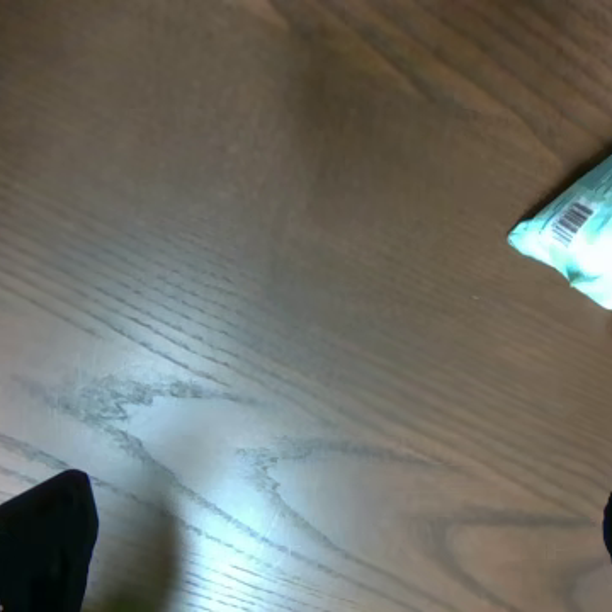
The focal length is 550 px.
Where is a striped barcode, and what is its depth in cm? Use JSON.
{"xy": [577, 213], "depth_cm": 27.8}
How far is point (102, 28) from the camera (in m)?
0.260
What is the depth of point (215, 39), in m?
0.267
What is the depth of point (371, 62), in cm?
27.8
